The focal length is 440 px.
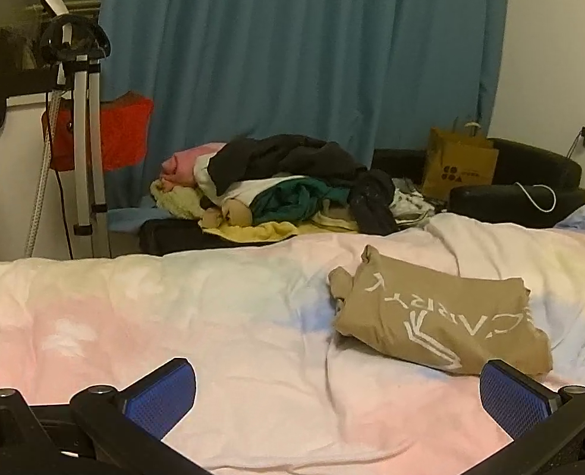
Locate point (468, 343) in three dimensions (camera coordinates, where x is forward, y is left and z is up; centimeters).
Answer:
(41.6, -17.7, -10.8)

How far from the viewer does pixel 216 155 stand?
125.3 cm

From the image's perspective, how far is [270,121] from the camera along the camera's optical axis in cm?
167.2

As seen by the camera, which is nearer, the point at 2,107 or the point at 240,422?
the point at 240,422

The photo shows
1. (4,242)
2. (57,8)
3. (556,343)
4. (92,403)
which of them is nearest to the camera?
(92,403)

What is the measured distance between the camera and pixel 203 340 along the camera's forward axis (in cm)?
45.7

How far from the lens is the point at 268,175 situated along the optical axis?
1.264m

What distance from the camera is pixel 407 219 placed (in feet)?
4.611

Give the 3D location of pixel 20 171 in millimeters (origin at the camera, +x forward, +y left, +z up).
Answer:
(1467, 1059, 262)

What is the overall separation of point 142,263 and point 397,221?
0.938 m

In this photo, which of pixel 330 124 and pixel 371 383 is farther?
pixel 330 124

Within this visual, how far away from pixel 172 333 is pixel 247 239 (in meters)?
0.738

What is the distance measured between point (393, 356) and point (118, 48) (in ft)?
4.617

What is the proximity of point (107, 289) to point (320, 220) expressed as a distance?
2.857 feet

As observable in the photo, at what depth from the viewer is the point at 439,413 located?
36.1cm

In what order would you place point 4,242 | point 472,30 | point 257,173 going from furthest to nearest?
point 472,30
point 4,242
point 257,173

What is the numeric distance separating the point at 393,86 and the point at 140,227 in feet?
3.890

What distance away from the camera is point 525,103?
1.791m

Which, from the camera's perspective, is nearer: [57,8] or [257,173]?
[57,8]

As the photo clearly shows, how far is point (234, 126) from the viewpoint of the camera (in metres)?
1.633

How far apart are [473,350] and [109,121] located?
109.7 cm

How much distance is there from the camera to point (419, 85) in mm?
1828

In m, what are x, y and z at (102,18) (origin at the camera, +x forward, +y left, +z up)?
(1.283, 0.666, 0.748)
